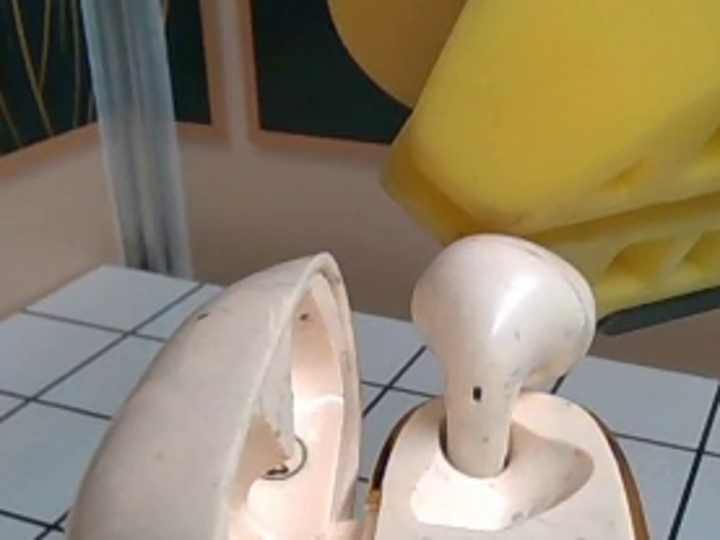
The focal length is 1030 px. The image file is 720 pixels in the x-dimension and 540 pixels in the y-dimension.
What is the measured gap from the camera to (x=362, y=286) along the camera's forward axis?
829 millimetres

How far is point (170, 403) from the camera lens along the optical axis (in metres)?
0.071

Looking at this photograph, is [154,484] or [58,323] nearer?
[154,484]

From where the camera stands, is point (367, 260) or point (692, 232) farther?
point (367, 260)

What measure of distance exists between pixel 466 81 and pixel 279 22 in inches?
28.03

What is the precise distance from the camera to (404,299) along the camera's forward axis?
0.816 m

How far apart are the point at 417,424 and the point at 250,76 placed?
74.6 centimetres

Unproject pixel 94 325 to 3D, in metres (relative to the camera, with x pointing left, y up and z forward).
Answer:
(0.188, -0.042, 0.759)

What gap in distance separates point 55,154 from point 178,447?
0.773 metres

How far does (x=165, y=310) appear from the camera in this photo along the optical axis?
78.0 centimetres

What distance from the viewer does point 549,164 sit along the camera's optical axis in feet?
0.309

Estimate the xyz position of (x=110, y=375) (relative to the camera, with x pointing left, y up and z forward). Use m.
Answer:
(0.161, -0.070, 0.687)

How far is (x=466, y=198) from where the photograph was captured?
0.098 meters

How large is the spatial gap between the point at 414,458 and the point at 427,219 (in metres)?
0.027

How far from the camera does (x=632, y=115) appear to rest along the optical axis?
0.092 m

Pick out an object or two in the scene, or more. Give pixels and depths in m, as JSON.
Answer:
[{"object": "tiny pale cream earbud", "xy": [500, 328], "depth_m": 0.087}]

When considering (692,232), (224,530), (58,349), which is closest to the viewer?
(224,530)

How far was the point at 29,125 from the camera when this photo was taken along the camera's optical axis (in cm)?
77.5
